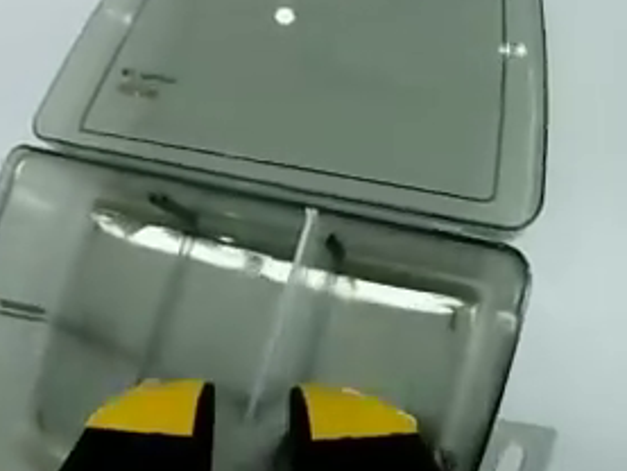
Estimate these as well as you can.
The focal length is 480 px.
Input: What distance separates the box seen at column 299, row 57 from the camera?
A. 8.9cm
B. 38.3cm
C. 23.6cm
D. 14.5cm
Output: D.
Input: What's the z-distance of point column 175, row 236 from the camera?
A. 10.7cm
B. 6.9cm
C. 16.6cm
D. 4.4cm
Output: C.
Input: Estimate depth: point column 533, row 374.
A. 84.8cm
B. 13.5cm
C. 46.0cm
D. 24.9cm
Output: B.
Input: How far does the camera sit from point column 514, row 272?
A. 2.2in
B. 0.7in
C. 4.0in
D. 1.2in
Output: C.
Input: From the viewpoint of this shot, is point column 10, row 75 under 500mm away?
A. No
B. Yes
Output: B.
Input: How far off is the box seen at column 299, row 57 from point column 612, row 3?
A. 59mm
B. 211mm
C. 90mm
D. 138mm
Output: D.
